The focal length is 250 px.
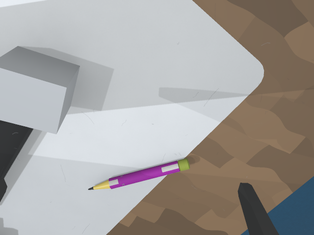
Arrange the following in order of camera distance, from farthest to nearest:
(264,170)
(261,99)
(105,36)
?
(264,170) → (261,99) → (105,36)

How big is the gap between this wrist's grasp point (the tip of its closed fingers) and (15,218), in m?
0.207

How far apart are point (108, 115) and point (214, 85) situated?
83mm

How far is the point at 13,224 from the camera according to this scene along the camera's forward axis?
0.247 meters

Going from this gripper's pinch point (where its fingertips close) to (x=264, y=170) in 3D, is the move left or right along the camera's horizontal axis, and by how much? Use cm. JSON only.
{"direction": "right", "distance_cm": 11.0}

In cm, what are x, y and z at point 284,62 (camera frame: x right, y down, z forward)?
(9.1, -4.0, 18.1)

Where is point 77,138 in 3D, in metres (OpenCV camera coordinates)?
(-0.063, 0.017, 0.202)

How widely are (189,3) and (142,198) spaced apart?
17.3 centimetres

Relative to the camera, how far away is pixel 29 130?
7.17 inches

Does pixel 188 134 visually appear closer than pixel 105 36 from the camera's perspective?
No

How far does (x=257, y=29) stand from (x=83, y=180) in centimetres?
18.3

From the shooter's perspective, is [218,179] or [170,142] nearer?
[170,142]

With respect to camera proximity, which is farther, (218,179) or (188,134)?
(218,179)

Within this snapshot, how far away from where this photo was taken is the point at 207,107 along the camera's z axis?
0.196 metres

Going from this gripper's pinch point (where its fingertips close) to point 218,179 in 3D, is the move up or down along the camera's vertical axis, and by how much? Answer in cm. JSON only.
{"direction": "down", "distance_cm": 3.2}

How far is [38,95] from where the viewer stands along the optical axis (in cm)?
14.2

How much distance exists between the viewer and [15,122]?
150 mm

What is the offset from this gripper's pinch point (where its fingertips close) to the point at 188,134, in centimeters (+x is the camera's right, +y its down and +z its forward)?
(3.8, -1.1, 11.4)

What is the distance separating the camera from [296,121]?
207 millimetres

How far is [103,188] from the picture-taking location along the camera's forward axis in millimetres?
231

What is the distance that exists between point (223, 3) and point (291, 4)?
0.144 feet

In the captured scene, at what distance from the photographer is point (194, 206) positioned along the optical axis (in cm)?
25.2

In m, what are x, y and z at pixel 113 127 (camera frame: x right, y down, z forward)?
(-0.034, 0.007, 0.199)

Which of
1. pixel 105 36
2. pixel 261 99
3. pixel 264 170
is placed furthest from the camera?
pixel 264 170

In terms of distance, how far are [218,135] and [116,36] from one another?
0.367 feet

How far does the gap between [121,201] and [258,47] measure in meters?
0.177

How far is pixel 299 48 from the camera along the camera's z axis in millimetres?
177
